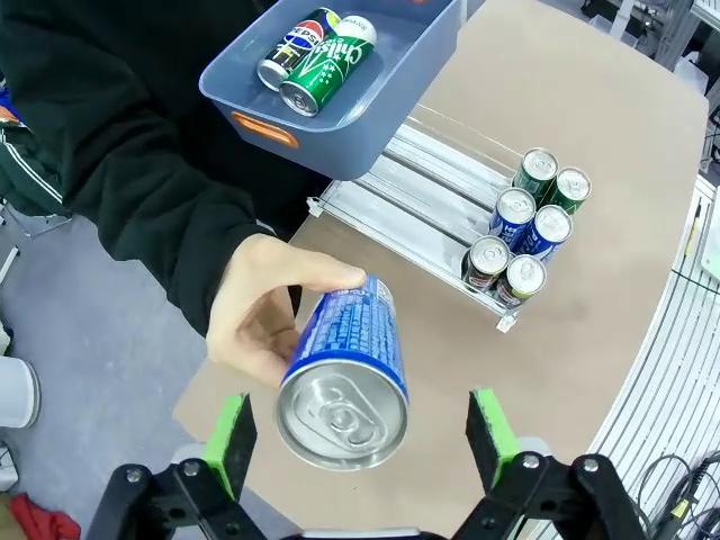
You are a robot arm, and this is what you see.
Can you see whether the surface at [632, 243] or the surface at [381, 365] is farther from the camera? Given the surface at [632, 243] and the surface at [381, 365], the farther one from the lens is the surface at [632, 243].
Can you see whether the surface at [48, 138] or the surface at [666, 138] is farther from the camera? Given the surface at [48, 138] and the surface at [666, 138], the farther one from the lens is the surface at [666, 138].
Can you see whether the surface at [242, 115] or the surface at [644, 160] is farther from the camera? Given the surface at [242, 115] and the surface at [644, 160], the farther one from the lens is the surface at [644, 160].
